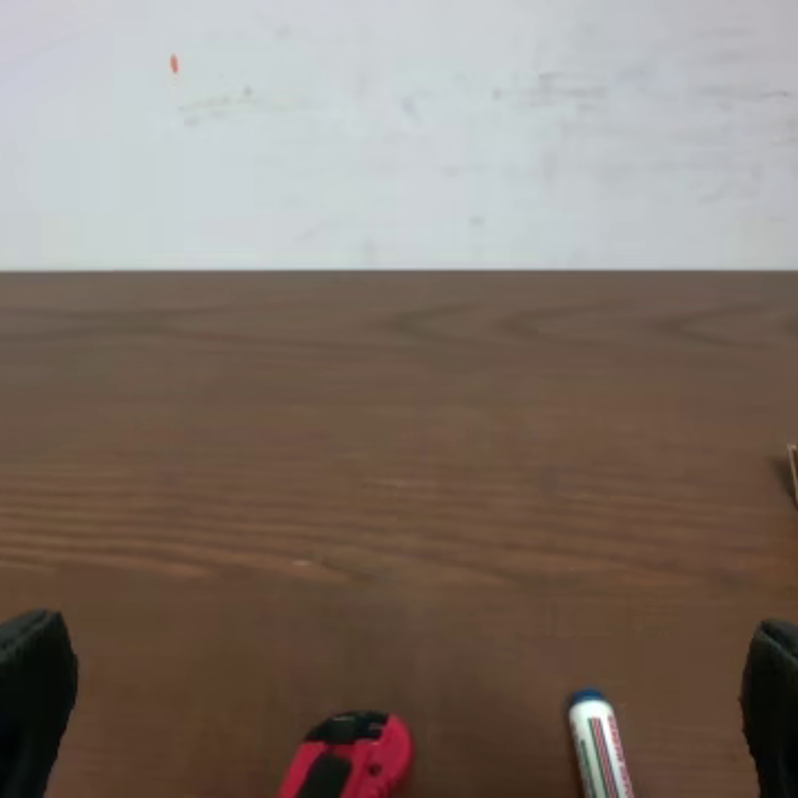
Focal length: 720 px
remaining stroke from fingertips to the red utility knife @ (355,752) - 9.6 centimeters
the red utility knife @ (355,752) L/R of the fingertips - Left
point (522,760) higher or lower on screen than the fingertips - Lower
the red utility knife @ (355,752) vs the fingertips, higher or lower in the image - Lower
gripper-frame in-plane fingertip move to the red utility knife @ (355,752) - Left 1.6 centimeters, down 14.3 centimeters
